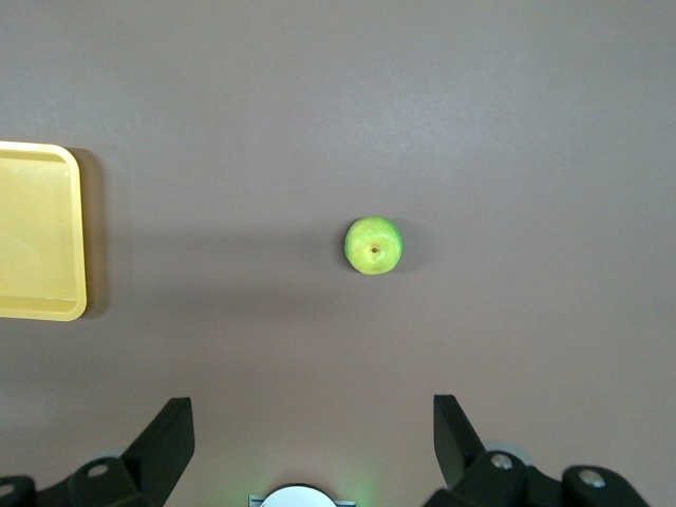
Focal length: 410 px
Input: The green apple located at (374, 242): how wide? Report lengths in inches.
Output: Around 3.1 in
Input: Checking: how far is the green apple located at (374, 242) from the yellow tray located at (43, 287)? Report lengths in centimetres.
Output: Around 53.1 cm
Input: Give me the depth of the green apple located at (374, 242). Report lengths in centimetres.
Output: Around 55.3 cm
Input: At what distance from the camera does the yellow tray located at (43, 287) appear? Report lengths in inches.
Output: Around 25.4 in
